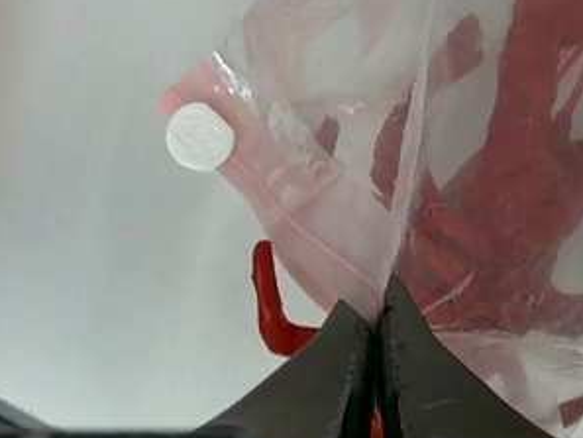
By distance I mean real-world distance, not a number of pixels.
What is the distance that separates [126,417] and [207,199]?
0.12 meters

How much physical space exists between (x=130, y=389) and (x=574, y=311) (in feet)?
0.73

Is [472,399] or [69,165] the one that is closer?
[472,399]

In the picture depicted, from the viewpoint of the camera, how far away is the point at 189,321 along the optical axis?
380 mm

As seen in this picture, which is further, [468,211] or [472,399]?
[468,211]

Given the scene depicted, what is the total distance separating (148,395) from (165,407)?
0.01m

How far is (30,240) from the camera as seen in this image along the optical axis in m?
0.41

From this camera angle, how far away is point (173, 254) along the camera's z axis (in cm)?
38.1

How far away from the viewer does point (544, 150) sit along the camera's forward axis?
0.29 m

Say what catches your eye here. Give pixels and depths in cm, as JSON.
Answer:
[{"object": "crab", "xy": [566, 162], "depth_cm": 29.6}]

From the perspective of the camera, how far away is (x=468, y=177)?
0.28m

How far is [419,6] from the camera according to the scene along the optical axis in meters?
0.32

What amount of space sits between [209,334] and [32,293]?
10.2 cm

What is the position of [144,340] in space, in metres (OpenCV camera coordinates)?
(-0.073, 0.059, 0.390)

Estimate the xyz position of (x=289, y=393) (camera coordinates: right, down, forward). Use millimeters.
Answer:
(0, 21, 94)

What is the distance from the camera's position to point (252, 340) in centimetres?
36.9

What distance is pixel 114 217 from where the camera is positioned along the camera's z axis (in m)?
0.39

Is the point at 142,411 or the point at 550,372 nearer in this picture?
the point at 550,372
